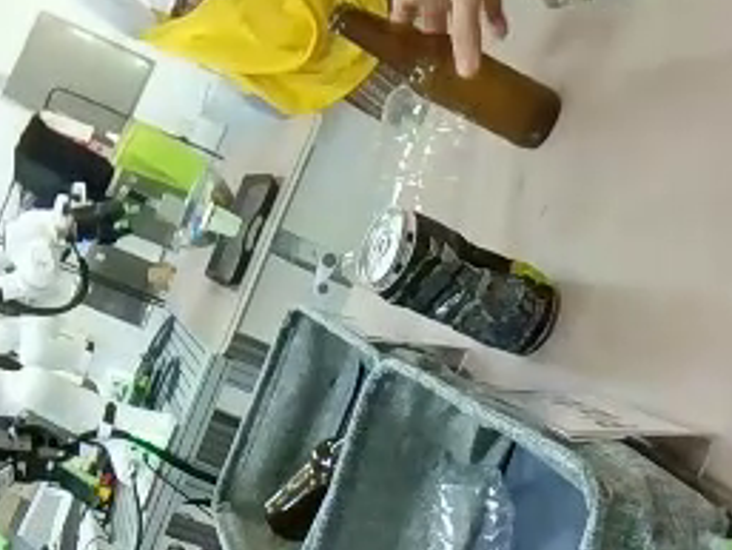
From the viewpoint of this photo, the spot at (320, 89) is 261 cm away.
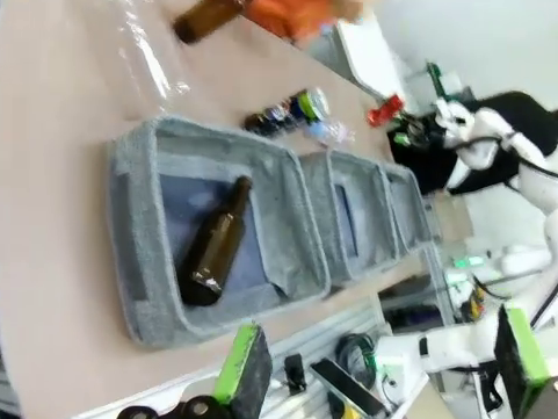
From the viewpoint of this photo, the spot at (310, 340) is 91 cm away.
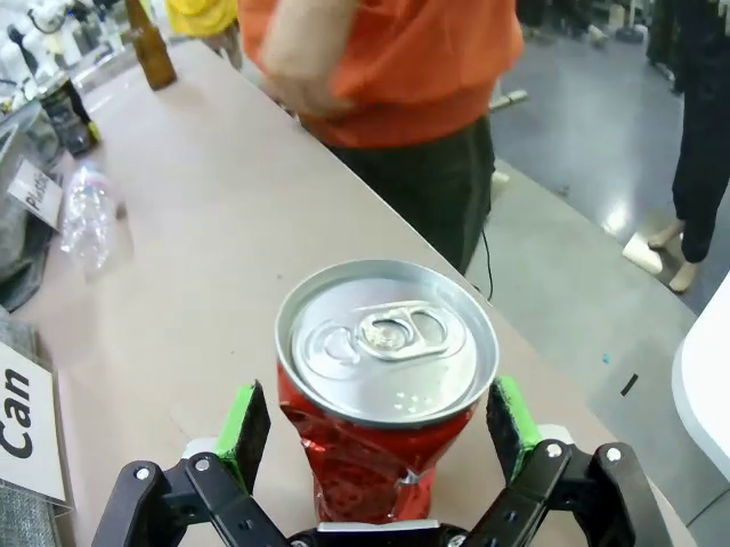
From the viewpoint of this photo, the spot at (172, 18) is 189 cm away.
